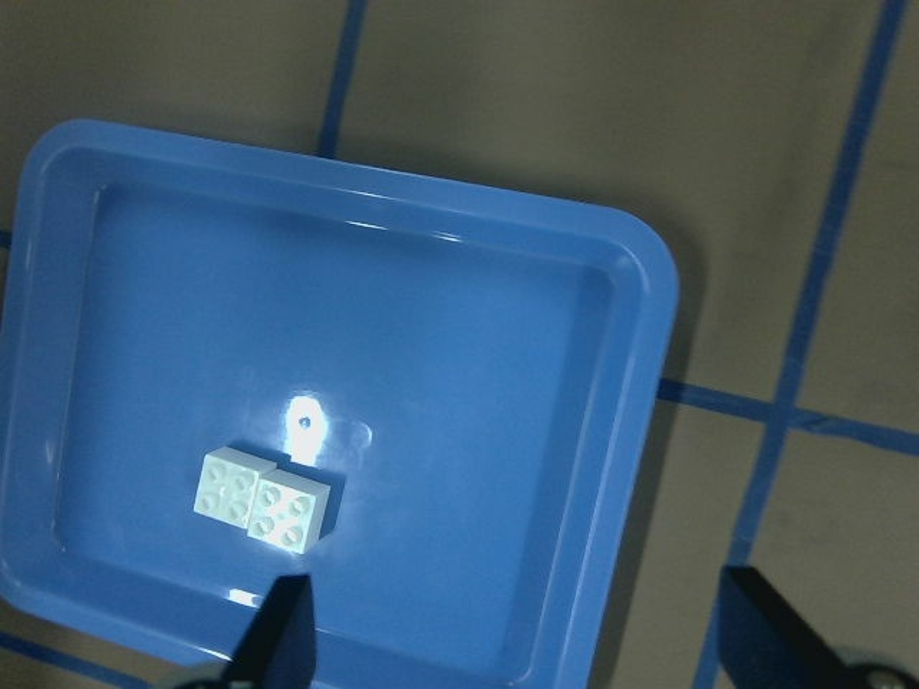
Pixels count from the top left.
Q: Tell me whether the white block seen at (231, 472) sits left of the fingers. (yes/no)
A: yes
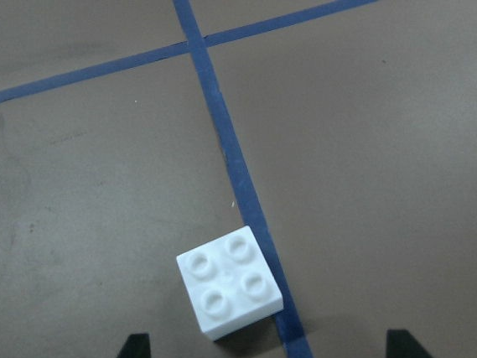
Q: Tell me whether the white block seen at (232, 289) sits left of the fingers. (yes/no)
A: yes
